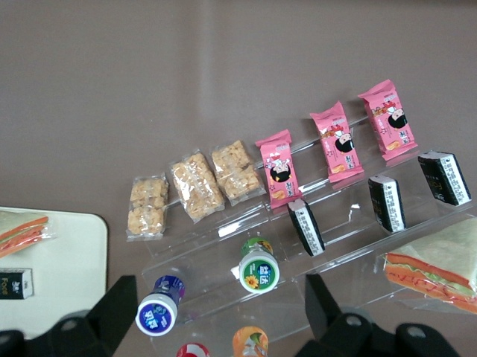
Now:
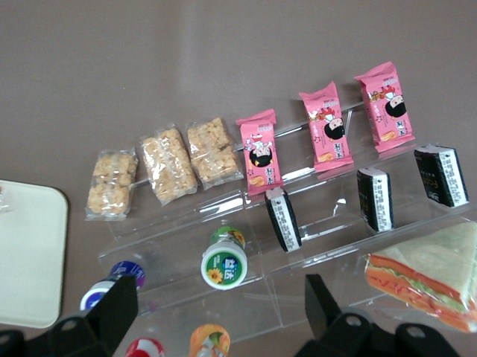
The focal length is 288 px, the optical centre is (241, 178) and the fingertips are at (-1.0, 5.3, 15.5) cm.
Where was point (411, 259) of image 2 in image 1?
[424, 254]
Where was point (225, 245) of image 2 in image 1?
[258, 254]
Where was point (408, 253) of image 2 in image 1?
[421, 249]
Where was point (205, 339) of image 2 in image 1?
[247, 339]
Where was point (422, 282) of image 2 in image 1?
[435, 273]
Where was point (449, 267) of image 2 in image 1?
[458, 258]
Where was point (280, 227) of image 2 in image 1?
[305, 235]
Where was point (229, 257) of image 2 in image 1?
[263, 264]
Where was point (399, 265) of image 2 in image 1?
[414, 261]
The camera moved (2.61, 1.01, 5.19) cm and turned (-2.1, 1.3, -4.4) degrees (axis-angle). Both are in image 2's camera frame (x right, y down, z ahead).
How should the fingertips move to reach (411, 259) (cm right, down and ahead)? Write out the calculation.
Same point in image 1: (424, 254)
Lens distortion: small
With the camera's turn undone = (424, 254) rotated by (2.1, -1.3, 4.4) degrees = (407, 255)
Disparity in x = 407 - 411 = -4 px, too small to triangulate
Depth by eye: about 31.7 cm
Right of the camera: about 18.9 cm
Down from the camera: about 9.0 cm
From the fingertips = (right, down, depth) - fingertips = (18.9, 9.0, 31.7) - (-1.0, 5.3, 15.5) = (19.9, 3.7, 16.2) cm
Between the fingers? no
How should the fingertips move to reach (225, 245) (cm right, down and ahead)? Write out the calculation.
Same point in image 1: (258, 254)
Lens distortion: small
With the camera's turn undone = (258, 254) rotated by (2.1, -1.3, 4.4) degrees = (246, 244)
Disparity in x = 246 - 225 = 21 px
Pixels from centre = 246 - 241 = 5 px
Depth = (focal length * move right - pixels from centre * move ahead) / disparity = (288 * 2.61 - 5 * 5.19) / 21 = (751.68 - 25.95) / 21 = 725.73 / 21 = 34.6 cm
Right of the camera = (x - centre x) * depth / focal length = (225 - 241) * 34.6 / 288 = -1.9 cm
Down from the camera = (y - centre y) * depth / focal length = (245 - 178) * 34.6 / 288 = 8.0 cm
From the fingertips = (right, down, depth) - fingertips = (-1.9, 8.0, 34.6) - (-1.0, 5.3, 15.5) = (-0.9, 2.7, 19.1) cm
Between the fingers? no
